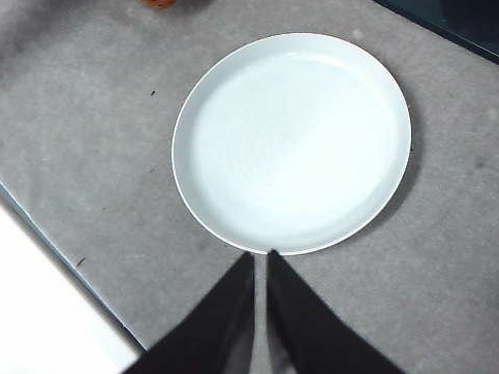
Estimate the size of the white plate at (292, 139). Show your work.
Physical size ≈ 18.3 cm
Edges: (173, 144), (409, 144)
Size in the image = 409 - 173 = 236 px
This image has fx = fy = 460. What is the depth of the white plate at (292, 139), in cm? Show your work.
Depth = focal length · physical size / size in the image = 460 · 18.3 / 236 = 35.7 cm
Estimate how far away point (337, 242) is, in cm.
31.8
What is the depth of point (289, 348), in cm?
8.4
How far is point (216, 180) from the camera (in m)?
0.37
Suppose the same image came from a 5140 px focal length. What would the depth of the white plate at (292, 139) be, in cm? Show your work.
Depth = focal length · physical size / size in the image = 5140 · 18.3 / 236 = 398.6 cm
